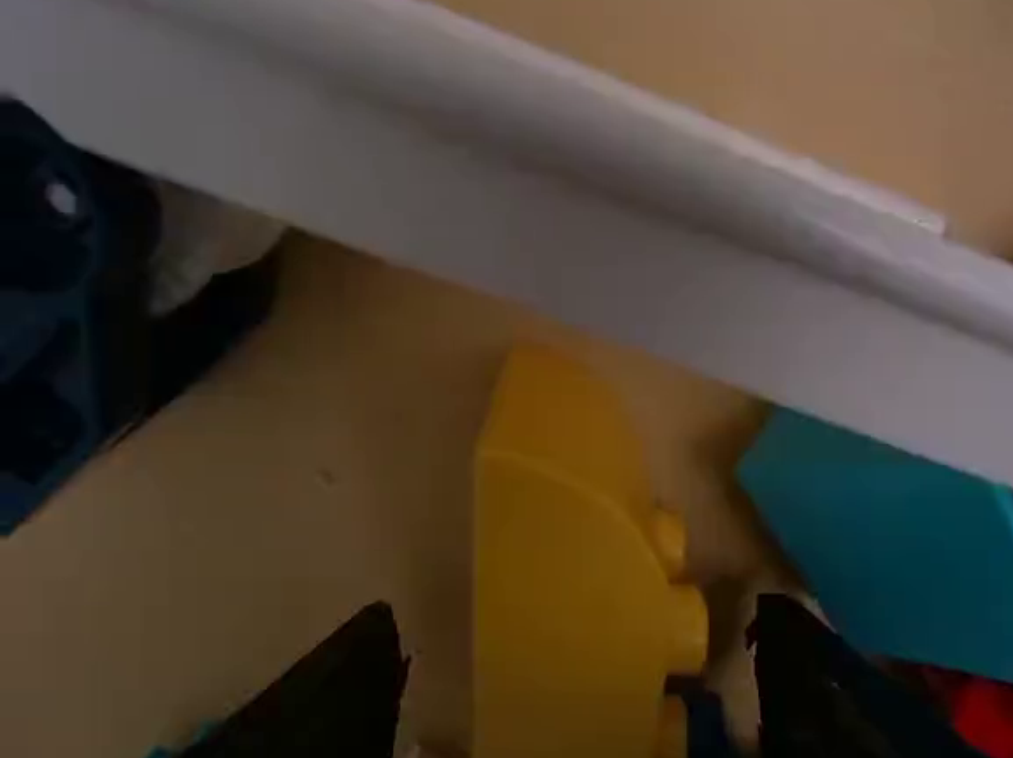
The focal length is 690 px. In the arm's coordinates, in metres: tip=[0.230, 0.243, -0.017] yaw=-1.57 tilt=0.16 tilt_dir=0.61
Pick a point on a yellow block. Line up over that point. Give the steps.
Yellow block: at (553, 609)
Spot straight below the gripper: (580, 636)
Offset right in the picture ≈ 0.000 m
Offset up in the picture ≈ 0.021 m
Picture right, in the arm's axes = (cos(yaw), sin(yaw)) = (cos(-1.57), sin(-1.57)) = (0.001, -1.000)
Picture up, in the arm's axes = (-sin(yaw), cos(yaw)) = (1.000, 0.001)
Move = offset right * picture right + offset up * picture up = 0.000 * (0.001, -1.000) + 0.021 * (1.000, 0.001) = (0.021, 0.000) m
Target = tip + move = (0.230, 0.243) + (0.021, 0.000) = (0.251, 0.243) m
Length of the move = sqrt(0.021^2 + 0.000^2) = 0.021 m
Lined up to begin with (within 0.02 m)? 0.021 >= 0.02, so no
